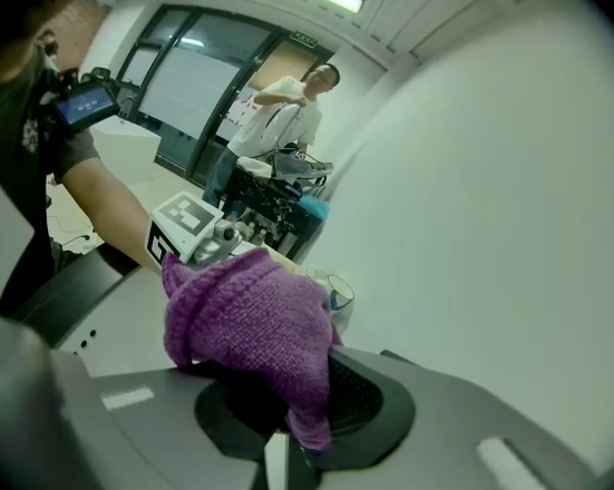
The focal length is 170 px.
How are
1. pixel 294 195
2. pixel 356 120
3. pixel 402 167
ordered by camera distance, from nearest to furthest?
pixel 402 167, pixel 294 195, pixel 356 120

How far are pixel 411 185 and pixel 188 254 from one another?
1.628 feet

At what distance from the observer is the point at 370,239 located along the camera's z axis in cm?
44.1

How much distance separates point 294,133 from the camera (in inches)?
39.84

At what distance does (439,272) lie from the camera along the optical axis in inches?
8.54

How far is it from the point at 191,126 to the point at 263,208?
8.990ft

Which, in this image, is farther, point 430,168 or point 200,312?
point 430,168

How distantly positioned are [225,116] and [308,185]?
7.621ft

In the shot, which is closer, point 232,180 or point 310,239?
point 232,180

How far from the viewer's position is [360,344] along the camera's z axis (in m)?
0.270

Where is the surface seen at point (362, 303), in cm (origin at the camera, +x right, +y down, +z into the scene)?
(11.8, 12.3, 33.1)

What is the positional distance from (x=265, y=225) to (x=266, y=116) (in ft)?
2.253

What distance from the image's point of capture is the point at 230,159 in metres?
1.005

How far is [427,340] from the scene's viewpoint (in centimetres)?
17.6

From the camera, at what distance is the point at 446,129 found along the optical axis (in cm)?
35.8

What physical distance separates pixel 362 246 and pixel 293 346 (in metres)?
0.422

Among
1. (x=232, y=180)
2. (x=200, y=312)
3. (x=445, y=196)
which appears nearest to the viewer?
(x=200, y=312)

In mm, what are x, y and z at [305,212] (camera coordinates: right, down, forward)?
(-6, -168, 851)

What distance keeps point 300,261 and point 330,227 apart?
10.11 inches

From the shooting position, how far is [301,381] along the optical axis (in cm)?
6.4

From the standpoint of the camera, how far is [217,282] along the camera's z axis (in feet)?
0.240

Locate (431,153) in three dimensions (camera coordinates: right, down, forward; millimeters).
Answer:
(343, -263, 377)

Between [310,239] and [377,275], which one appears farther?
[310,239]
